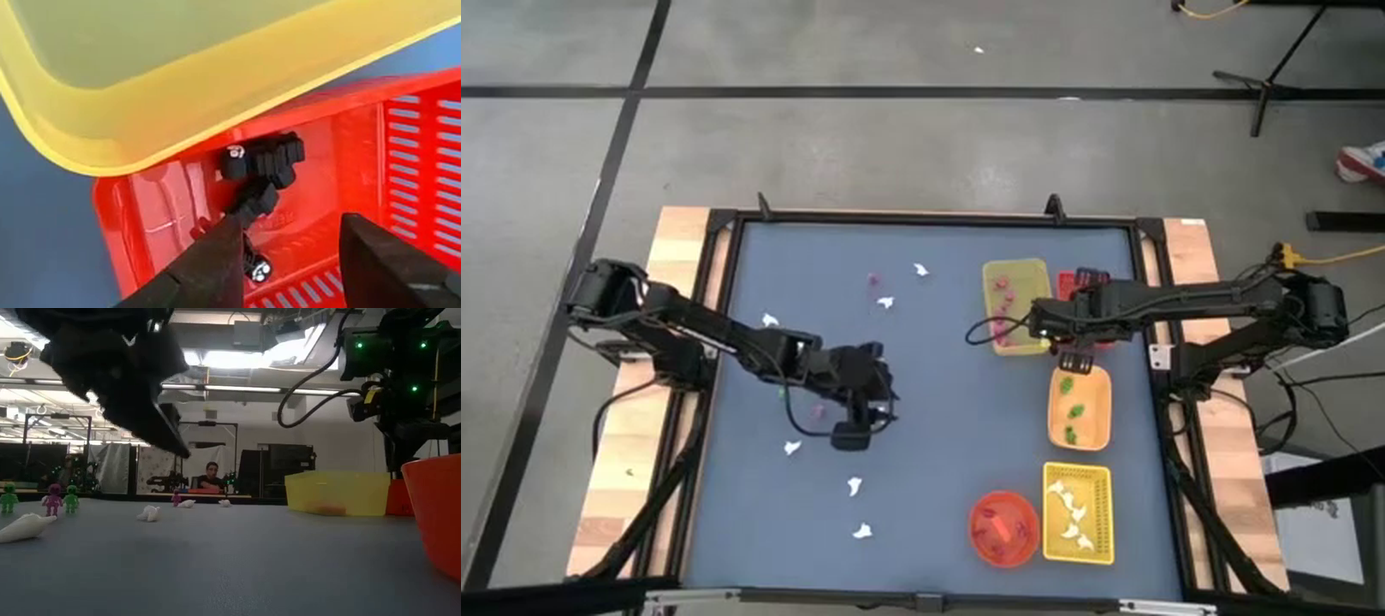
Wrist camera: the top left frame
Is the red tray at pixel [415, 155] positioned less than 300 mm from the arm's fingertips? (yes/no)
yes
